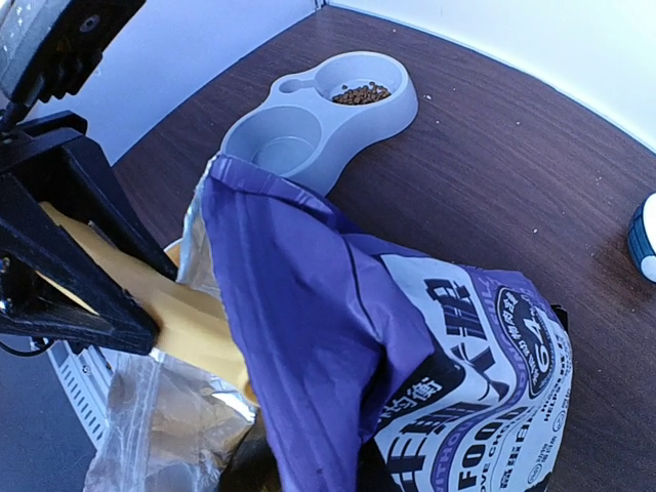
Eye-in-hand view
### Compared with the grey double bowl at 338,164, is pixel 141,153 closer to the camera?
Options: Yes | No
No

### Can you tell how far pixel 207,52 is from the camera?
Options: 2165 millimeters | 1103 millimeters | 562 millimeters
562 millimeters

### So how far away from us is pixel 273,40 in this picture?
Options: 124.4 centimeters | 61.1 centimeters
61.1 centimeters

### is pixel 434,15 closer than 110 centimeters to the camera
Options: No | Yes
Yes

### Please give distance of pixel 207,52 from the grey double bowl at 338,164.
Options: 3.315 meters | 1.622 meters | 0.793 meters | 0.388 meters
0.388 meters

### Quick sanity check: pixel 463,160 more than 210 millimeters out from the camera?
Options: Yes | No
Yes

